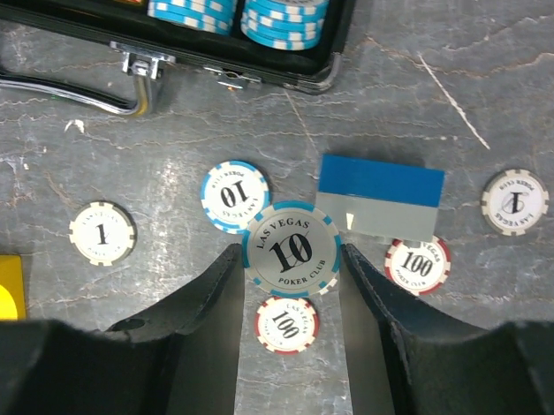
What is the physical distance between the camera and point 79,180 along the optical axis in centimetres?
23.6

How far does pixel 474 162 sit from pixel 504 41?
0.229ft

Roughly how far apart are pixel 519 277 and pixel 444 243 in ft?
0.175

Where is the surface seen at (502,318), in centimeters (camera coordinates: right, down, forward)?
(14.3, 7.0, 23.3)

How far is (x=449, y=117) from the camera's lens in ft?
0.713

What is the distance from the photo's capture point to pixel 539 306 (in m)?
0.230

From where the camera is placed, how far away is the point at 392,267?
229mm

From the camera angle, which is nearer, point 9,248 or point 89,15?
point 89,15

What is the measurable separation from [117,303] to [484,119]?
0.821 feet

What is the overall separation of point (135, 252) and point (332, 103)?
150 mm

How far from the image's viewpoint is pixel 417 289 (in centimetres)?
23.0

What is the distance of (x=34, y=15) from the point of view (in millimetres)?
190

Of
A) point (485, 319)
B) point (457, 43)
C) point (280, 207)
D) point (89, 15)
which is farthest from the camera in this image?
point (485, 319)

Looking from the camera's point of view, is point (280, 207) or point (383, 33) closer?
point (280, 207)

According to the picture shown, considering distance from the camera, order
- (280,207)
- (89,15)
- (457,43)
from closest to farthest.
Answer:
(280,207) < (89,15) < (457,43)

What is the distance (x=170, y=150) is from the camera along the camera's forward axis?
0.754 feet

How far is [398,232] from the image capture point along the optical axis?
0.645 ft

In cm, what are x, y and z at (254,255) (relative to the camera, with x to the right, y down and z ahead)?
(-0.8, 1.9, 15.1)

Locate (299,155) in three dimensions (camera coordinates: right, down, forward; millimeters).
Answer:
(14, -31, 226)

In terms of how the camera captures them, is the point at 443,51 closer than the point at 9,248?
Yes

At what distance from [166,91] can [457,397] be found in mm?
219

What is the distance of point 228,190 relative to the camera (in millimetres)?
226

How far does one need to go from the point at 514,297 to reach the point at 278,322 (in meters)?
0.149
